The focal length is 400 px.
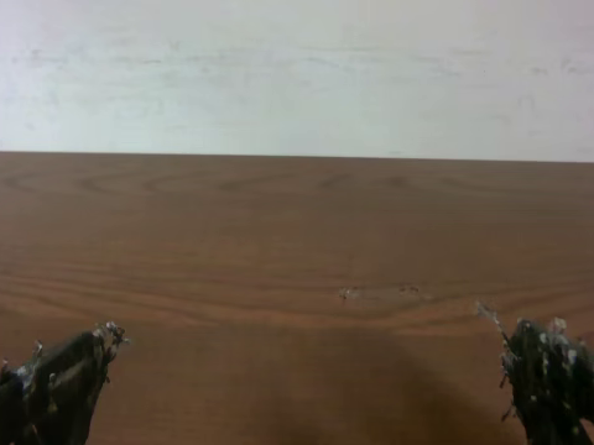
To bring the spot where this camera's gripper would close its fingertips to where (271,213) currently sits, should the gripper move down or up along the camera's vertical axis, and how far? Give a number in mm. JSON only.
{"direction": "up", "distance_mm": 45}

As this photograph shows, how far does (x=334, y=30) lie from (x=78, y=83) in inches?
14.80

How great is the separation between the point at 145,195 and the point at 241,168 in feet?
0.456

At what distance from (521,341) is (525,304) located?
0.299m

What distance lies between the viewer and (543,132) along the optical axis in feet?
1.874

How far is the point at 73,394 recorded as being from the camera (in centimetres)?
8.0

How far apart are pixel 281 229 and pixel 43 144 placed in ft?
1.480

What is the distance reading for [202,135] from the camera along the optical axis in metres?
0.608

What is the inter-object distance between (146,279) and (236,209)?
0.146 m

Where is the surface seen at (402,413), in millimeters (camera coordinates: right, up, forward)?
(69, -124, 260)

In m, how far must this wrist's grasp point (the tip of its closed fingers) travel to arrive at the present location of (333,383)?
0.201

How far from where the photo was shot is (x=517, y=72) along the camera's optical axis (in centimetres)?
53.2

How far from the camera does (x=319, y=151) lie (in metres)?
0.607

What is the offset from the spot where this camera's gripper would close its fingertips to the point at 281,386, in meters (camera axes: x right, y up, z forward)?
(-0.010, -0.079, 0.183)

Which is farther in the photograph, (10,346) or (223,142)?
(223,142)

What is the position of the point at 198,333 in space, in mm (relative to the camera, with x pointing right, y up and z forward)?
(-78, -88, 319)

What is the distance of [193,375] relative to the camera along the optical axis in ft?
0.936

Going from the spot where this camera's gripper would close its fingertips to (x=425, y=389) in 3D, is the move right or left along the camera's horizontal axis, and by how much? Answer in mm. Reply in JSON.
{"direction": "right", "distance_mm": 88}

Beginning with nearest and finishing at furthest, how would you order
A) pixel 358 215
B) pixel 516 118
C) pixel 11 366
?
pixel 11 366 → pixel 358 215 → pixel 516 118

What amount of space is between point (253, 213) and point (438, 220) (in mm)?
214

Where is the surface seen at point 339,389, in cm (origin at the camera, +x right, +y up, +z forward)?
(2.9, -11.5, 27.5)

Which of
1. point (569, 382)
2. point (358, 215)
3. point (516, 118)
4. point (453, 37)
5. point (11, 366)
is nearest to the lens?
point (569, 382)

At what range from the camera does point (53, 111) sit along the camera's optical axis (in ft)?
1.984

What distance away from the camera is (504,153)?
0.591 m

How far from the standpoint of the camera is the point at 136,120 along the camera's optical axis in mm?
604

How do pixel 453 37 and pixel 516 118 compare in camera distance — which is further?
pixel 516 118
